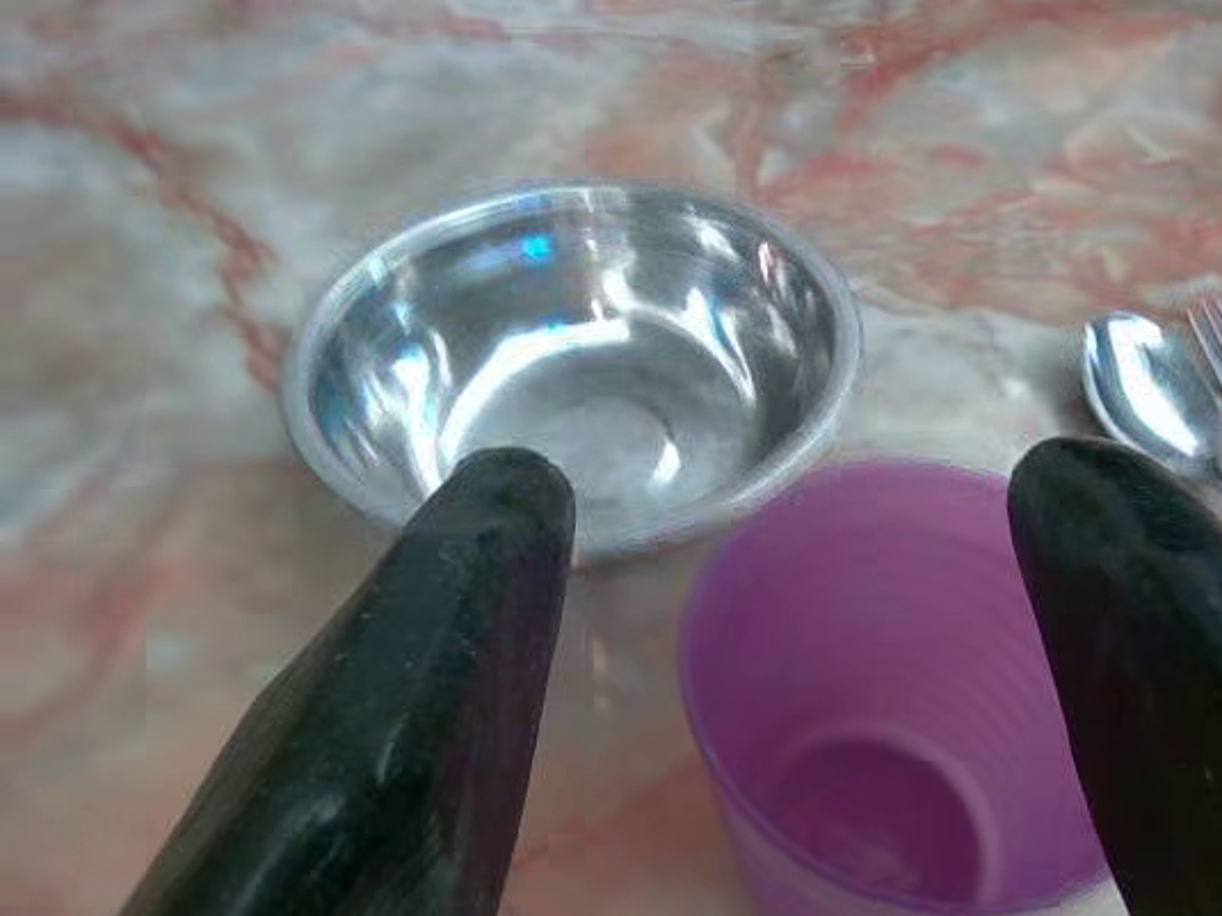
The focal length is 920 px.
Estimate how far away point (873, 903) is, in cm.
11.6
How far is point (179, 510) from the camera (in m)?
0.26
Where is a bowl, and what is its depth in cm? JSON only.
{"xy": [583, 352], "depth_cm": 28.5}
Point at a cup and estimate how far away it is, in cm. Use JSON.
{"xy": [882, 775], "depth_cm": 20.0}
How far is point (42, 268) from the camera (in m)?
0.35
